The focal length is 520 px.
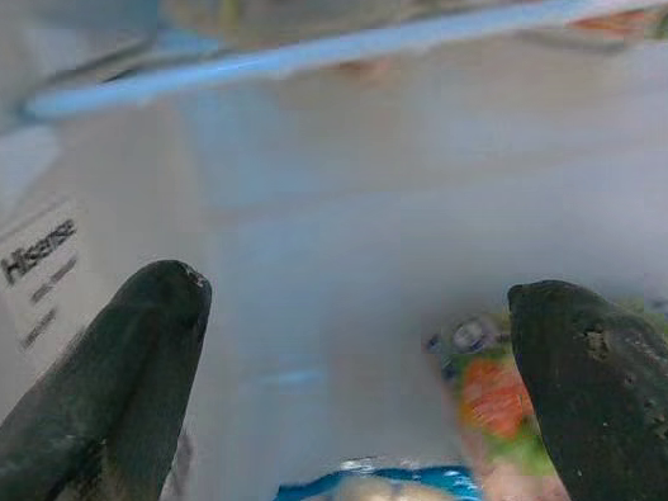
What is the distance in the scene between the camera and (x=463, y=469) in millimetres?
204

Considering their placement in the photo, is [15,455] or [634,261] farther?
[634,261]

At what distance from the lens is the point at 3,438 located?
58 mm

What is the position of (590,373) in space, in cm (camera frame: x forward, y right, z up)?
(7.3, 3.6, -1.7)

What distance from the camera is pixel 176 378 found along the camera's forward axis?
3.11 inches

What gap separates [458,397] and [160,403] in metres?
0.186

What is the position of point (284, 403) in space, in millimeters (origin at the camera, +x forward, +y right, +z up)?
(260, -25, -78)

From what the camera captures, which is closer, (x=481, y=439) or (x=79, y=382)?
(x=79, y=382)

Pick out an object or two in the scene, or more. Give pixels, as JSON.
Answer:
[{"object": "vegetable bag", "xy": [503, 411]}]

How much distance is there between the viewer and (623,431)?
66mm

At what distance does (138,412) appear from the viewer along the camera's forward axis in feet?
0.215

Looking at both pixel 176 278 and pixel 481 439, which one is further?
pixel 481 439

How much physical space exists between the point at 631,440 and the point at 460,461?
15.7cm

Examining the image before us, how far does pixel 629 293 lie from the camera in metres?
0.262

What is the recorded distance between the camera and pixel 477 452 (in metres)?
0.206

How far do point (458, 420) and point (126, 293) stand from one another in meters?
0.181

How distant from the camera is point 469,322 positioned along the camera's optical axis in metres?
0.257
